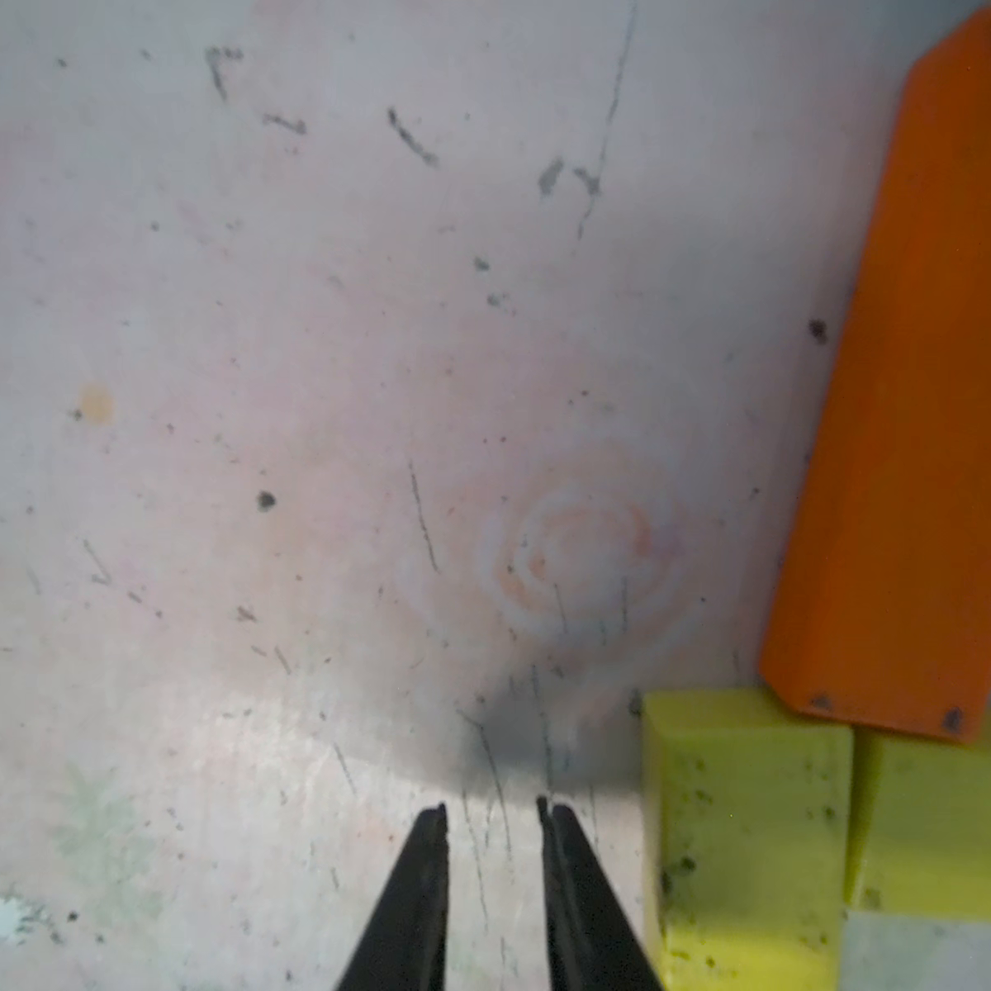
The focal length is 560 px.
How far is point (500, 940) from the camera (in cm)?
11.3
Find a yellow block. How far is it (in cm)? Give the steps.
Position in the image: (746, 824)
Endpoints: (656, 839), (846, 839)
Span in the image = 846 − 656 = 190 px
Physical span ≈ 3.0 cm
Depth = focal length × physical span ÷ span in the image = 560 × 3.0 ÷ 190 = 8.8 cm
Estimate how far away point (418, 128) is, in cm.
8.8
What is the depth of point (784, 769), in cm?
9.0
